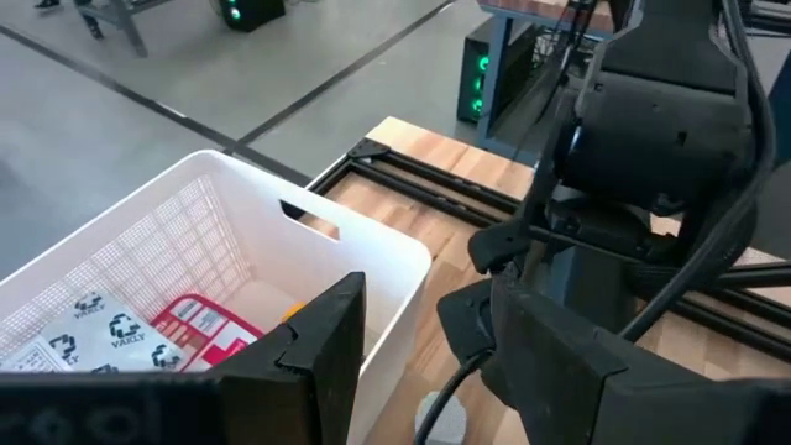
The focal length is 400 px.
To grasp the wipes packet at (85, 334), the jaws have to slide left.
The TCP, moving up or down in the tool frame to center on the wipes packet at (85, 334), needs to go 15.3 centimeters down.
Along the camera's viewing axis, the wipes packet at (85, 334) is 34.7 centimeters out.
